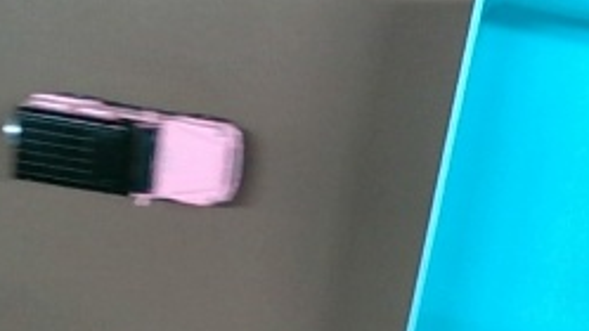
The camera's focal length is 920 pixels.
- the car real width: 5.5 cm.
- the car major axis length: 14.6 cm.
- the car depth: 55.4 cm.
